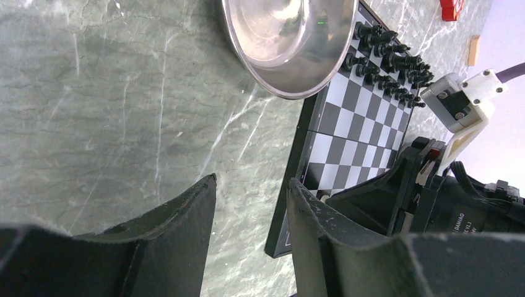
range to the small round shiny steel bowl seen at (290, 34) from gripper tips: 148 millimeters
